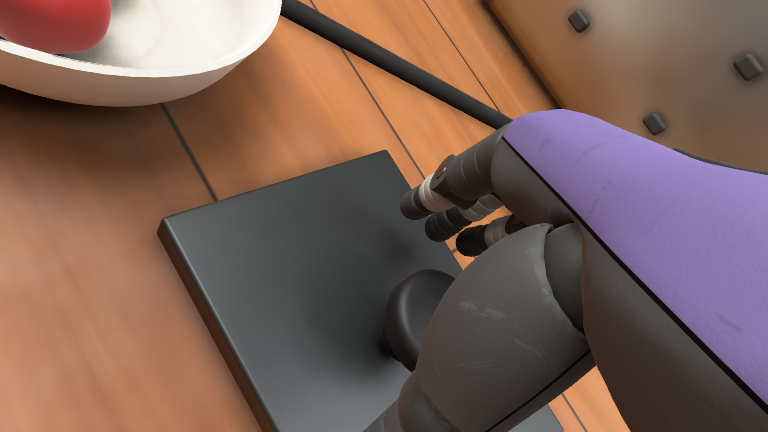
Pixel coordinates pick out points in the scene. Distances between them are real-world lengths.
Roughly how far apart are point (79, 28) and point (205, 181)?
0.238ft

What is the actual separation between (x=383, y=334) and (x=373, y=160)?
98 millimetres

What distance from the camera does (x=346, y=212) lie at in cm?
21.9

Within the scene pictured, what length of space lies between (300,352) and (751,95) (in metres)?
0.371

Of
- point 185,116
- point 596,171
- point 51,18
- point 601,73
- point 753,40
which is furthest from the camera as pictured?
point 601,73

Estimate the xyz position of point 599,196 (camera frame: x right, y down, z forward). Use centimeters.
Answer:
(3.7, -0.3, 7.7)

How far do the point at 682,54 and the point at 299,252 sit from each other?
344 millimetres

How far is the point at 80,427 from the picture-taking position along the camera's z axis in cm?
14.0

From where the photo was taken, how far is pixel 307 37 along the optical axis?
11.20 inches

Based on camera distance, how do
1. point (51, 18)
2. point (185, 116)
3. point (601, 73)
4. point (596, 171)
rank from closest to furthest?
point (596, 171) < point (51, 18) < point (185, 116) < point (601, 73)

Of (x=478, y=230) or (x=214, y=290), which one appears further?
(x=478, y=230)

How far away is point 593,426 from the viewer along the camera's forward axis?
0.266 meters

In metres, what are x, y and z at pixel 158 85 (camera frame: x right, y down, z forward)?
(-0.080, -0.046, 0.159)

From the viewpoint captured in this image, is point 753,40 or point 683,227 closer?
point 683,227

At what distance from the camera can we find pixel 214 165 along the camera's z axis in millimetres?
207

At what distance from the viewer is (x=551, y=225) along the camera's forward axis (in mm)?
88

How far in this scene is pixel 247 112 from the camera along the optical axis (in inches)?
9.11

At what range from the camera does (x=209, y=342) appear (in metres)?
0.171

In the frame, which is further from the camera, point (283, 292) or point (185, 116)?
point (185, 116)

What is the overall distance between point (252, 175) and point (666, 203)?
0.606 feet

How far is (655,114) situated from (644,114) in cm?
1.1

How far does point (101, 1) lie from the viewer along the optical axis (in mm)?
171

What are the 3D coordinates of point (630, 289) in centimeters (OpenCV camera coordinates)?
(3.4, 1.0, 6.2)
